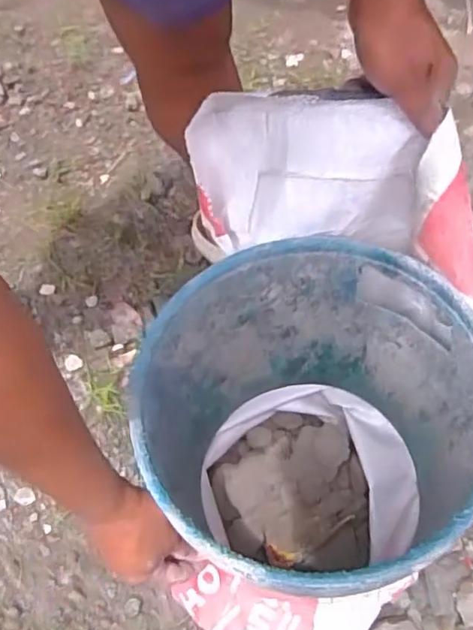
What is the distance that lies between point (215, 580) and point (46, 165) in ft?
2.725

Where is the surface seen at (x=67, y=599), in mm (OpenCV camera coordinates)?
(-244, 412, 810)

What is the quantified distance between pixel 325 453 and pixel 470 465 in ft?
0.709

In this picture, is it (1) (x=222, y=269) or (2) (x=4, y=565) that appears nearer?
(1) (x=222, y=269)

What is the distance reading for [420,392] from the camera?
25.08 inches

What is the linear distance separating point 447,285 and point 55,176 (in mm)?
847

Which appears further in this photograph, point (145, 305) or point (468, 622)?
point (145, 305)

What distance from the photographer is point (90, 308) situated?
101.5 centimetres

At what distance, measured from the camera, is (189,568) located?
53.8 centimetres

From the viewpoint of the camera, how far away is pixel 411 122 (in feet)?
1.628

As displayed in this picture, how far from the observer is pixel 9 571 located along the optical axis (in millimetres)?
819

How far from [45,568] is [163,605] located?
0.598 ft

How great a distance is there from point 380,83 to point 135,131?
0.809 meters

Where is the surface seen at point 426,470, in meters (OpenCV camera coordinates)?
(0.222, 0.183, 0.689)

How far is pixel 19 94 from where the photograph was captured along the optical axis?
1.239 metres

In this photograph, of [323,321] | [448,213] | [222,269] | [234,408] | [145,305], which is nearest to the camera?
[448,213]

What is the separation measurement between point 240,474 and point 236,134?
16.30 inches

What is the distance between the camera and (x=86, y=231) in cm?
108.2

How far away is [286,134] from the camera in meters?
0.551

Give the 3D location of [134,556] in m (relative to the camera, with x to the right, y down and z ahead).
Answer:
(-0.086, 0.202, 0.473)

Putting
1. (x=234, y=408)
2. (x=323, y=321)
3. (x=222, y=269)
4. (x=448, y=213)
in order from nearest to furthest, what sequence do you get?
(x=448, y=213), (x=222, y=269), (x=323, y=321), (x=234, y=408)

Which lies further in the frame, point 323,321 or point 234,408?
point 234,408

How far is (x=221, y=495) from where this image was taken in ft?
2.469
